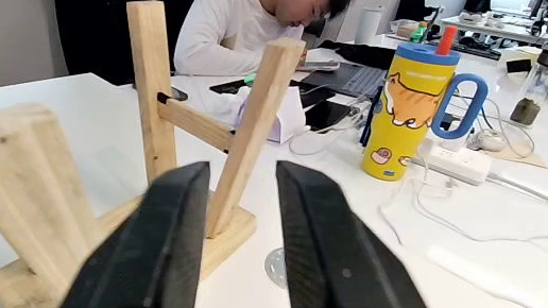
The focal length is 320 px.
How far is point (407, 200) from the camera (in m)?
0.492
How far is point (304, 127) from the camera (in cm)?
67.4
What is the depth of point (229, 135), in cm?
26.6
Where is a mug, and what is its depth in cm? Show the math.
Pixel: (421, 85)
Endpoints: (402, 176), (450, 51)
Size in pixels = √((450 - 402)² + (176 - 51)²) = 134 px
True size ≈ 19.8 cm
Distance = focal length × true size / size in pixels = 320 × 19.8 / 134 = 47.3 cm
